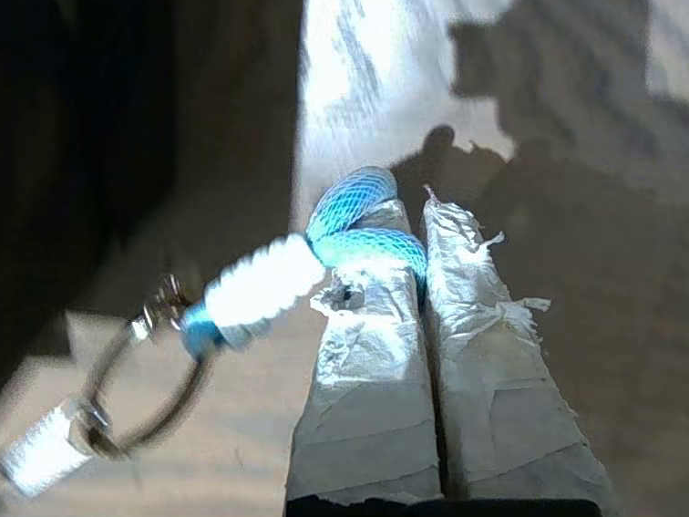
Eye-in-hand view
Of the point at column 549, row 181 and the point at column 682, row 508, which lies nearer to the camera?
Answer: point at column 549, row 181
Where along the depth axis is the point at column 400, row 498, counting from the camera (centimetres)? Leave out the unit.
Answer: 6.7
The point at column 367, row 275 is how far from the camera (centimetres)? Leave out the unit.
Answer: 9.8
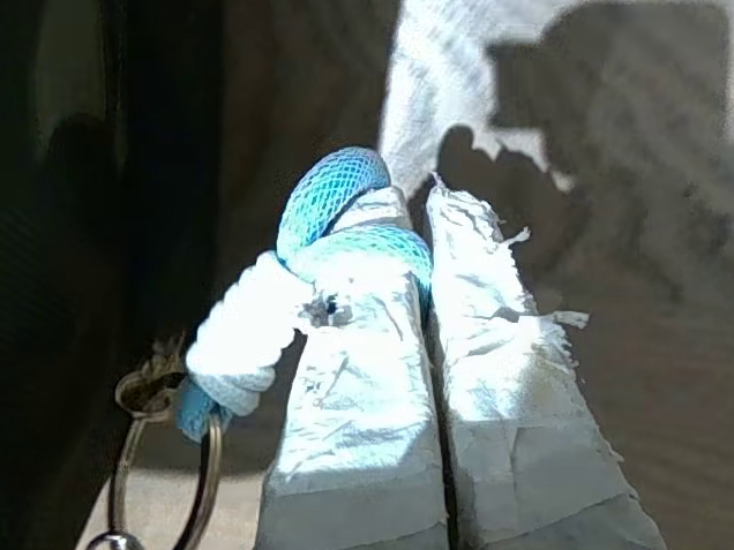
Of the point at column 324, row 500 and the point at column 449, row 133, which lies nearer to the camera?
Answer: point at column 324, row 500
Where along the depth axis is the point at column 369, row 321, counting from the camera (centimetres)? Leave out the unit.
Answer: 9.2
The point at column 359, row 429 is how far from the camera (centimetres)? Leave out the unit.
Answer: 7.9
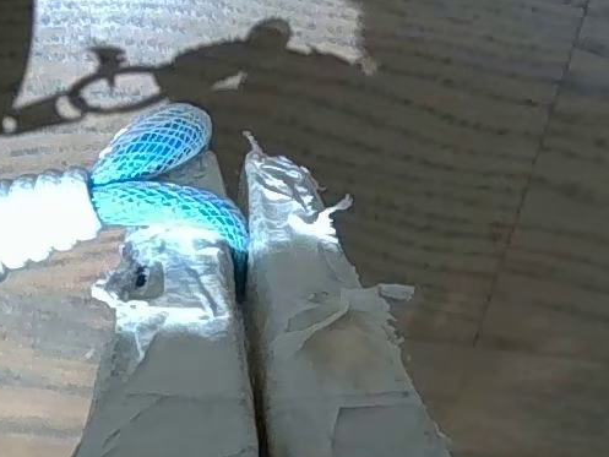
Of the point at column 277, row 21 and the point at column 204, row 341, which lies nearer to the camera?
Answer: point at column 204, row 341
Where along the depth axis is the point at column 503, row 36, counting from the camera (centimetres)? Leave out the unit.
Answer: 23.4
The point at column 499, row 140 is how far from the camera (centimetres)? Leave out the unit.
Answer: 24.9
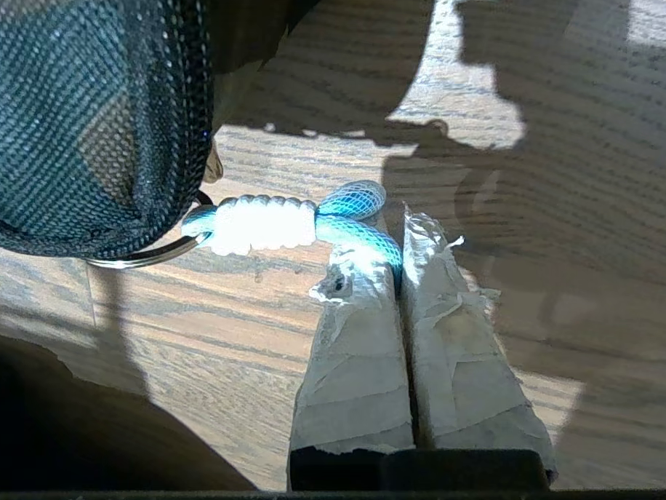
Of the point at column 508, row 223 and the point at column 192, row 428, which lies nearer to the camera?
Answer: point at column 508, row 223
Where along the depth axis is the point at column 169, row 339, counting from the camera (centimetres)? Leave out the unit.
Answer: 31.3
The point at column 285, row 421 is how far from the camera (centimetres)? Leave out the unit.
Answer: 33.3
